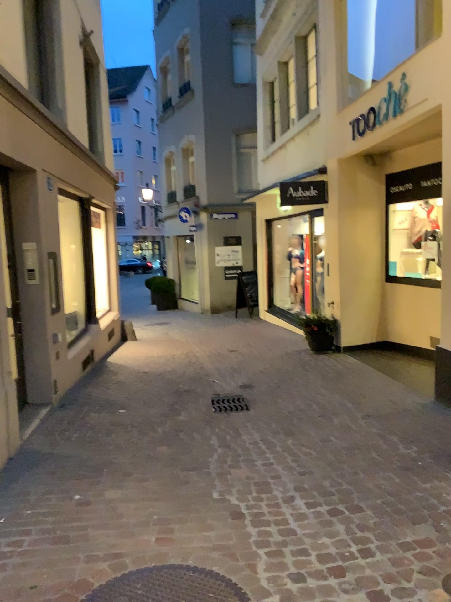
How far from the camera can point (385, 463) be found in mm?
3359

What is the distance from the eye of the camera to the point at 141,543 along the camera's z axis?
2.47 metres

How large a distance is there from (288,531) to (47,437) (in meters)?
2.27

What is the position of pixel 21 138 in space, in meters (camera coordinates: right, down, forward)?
(-1.79, -1.37, 4.38)

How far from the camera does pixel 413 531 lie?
98.7 inches

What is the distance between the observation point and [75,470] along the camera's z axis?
133 inches

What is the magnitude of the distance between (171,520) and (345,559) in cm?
94

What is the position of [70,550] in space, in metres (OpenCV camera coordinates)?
(-0.75, 1.24, 2.42)

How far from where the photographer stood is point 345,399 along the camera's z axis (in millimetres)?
4727

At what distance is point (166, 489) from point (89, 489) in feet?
1.58

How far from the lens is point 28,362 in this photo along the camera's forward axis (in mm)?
4141

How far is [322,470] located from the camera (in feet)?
10.8

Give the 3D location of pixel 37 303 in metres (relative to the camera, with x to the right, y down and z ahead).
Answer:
(-1.57, 0.08, 4.19)

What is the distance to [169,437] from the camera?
158 inches

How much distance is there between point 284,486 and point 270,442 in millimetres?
788

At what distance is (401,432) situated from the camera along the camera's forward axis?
12.7 ft
